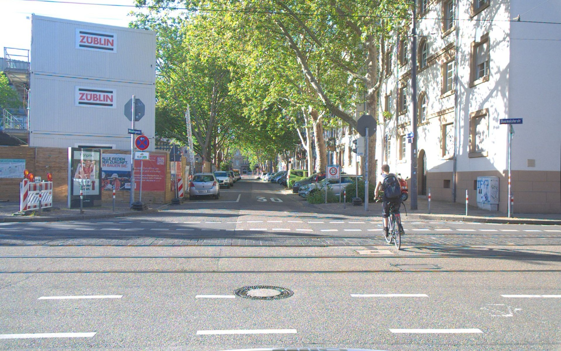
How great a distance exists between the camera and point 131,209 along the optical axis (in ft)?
61.8

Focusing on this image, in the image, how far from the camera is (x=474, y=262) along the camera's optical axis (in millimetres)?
8768

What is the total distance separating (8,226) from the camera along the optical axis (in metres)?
13.9

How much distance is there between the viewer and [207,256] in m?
9.10

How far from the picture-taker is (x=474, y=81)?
71.9ft

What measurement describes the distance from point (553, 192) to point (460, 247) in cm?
1123

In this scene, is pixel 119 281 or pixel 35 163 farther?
pixel 35 163

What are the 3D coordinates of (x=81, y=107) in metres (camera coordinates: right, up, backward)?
(-10.52, 3.20, -24.40)

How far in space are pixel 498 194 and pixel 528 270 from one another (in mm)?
12704

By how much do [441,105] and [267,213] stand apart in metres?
12.7

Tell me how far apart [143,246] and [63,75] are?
56.3 ft

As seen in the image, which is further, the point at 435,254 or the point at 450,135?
the point at 450,135

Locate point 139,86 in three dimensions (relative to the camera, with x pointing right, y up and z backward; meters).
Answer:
(-7.90, 4.44, -25.57)

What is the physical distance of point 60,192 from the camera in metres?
22.8

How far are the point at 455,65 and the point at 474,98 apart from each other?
10.4 feet

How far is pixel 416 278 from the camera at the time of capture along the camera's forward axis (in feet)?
23.3

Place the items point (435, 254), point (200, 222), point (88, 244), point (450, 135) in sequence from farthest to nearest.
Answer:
1. point (450, 135)
2. point (200, 222)
3. point (88, 244)
4. point (435, 254)

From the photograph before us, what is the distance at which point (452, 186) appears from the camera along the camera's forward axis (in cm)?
2442

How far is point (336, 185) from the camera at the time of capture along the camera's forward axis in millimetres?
28006

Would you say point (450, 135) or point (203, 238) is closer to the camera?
point (203, 238)

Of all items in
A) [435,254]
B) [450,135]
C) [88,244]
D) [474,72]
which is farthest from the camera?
[450,135]

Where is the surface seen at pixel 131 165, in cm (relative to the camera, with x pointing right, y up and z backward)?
(-771, 32, -2363)

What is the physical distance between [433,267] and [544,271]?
5.79ft
